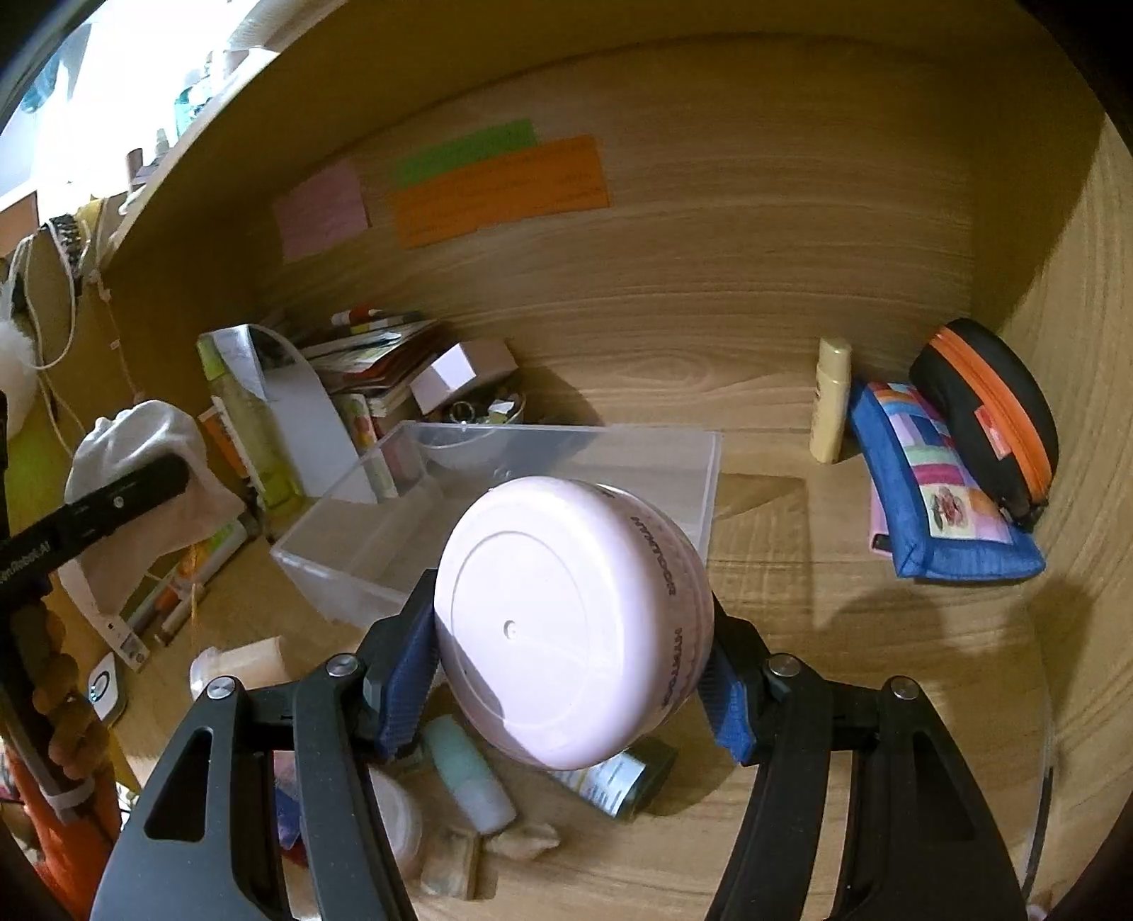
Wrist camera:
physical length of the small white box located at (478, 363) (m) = 0.095
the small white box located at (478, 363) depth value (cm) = 35.5
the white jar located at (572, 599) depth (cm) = 7.3
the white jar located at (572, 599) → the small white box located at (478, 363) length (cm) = 31.2
